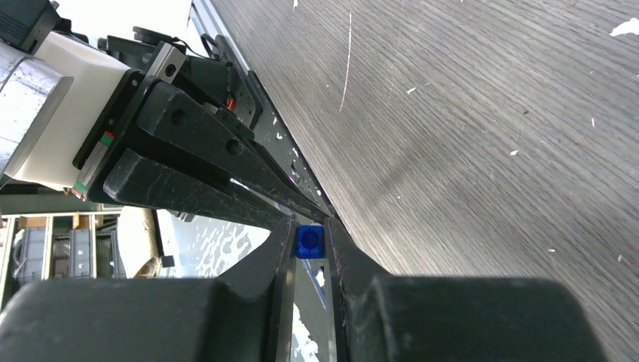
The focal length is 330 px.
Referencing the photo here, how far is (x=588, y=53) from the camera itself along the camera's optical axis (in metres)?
0.140

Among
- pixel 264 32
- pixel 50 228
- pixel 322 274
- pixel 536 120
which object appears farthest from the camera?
pixel 50 228

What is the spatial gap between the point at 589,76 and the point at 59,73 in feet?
0.650

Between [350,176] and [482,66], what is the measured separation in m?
0.121

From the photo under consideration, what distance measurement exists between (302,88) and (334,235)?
0.236m

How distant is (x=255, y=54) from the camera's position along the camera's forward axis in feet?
1.344

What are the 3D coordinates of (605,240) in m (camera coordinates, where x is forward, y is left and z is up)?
(0.134, -0.121, -0.023)

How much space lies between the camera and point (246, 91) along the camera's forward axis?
1.325 feet

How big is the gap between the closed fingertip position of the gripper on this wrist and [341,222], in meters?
0.125

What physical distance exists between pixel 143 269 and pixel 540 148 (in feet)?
3.313

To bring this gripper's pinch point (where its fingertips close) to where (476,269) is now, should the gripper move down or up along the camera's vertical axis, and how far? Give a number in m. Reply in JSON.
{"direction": "down", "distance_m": 0.028}

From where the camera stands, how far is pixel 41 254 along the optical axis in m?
3.318

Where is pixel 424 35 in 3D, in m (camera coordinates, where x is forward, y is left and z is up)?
(0.207, -0.070, 0.096)

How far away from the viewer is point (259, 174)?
175 millimetres

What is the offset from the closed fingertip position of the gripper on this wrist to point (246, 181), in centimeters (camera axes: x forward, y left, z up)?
(2.3, 3.4, 2.0)

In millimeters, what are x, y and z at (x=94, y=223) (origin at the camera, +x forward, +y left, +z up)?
(3660, 2504, -436)

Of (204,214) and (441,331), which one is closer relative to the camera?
(441,331)

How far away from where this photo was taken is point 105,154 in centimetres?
13.6

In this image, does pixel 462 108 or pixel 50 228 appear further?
pixel 50 228

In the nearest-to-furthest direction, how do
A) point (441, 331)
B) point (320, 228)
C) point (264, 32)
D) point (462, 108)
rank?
point (441, 331) < point (320, 228) < point (462, 108) < point (264, 32)

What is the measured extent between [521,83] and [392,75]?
0.287 ft

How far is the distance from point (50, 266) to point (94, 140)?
418.5cm

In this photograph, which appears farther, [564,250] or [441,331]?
[564,250]

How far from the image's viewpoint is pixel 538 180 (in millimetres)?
154

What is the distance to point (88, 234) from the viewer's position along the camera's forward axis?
11.692 ft

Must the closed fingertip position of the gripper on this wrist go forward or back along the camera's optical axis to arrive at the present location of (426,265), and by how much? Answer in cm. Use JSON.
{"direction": "forward", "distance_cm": 5.5}

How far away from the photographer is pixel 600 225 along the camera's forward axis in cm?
13.6
